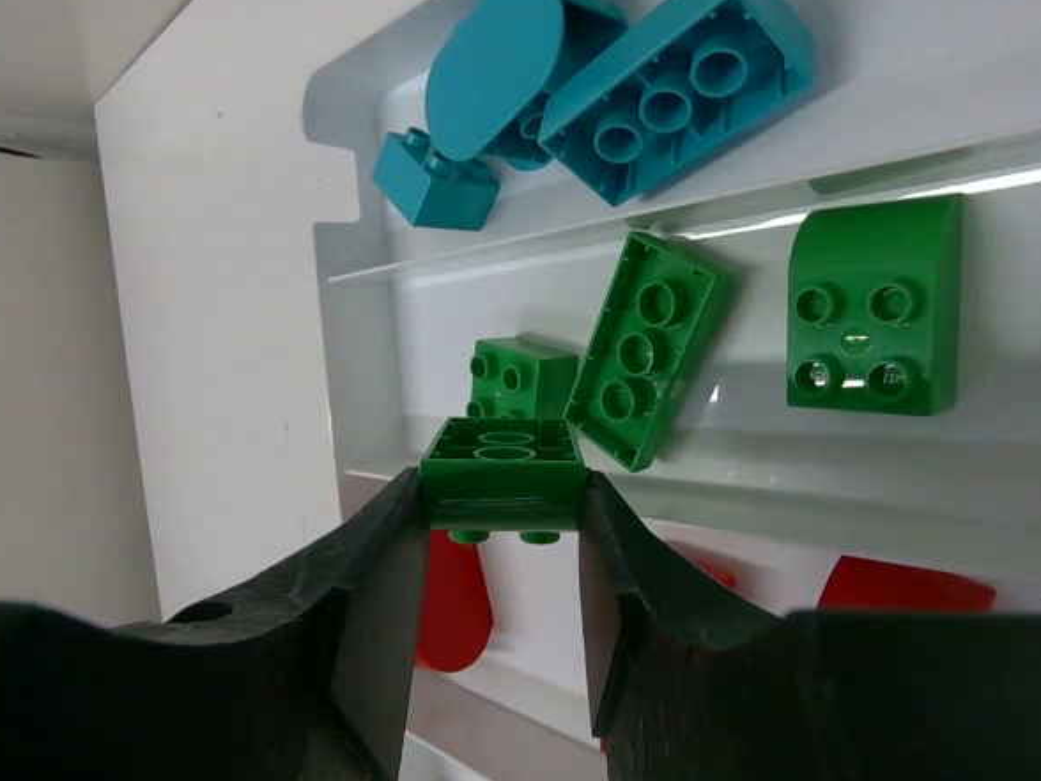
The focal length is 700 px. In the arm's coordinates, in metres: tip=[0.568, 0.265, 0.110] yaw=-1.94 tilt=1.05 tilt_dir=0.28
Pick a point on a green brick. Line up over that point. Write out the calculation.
Green brick: pixel (875, 268)
Where the gripper would land: (503, 486)
Error right in the picture: about 0.053 m
Error up in the picture: about 0.046 m
Picture right, in the arm's axes = (cos(yaw), sin(yaw)) = (cos(-1.94), sin(-1.94)) = (-0.361, -0.933)
Picture up, in the arm's axes = (-sin(yaw), cos(yaw)) = (0.933, -0.361)
Move = error right * picture right + error up * picture up = 0.053 * (-0.361, -0.933) + 0.046 * (0.933, -0.361) = (0.024, -0.066) m
Target = tip + move = (0.568, 0.265) + (0.024, -0.066) = (0.592, 0.199) m
Distance to move = sqrt(0.024^2 + (-0.066)^2) = 0.070 m
Lined up before moving (within 0.02 m)? 0.070 >= 0.02, so no
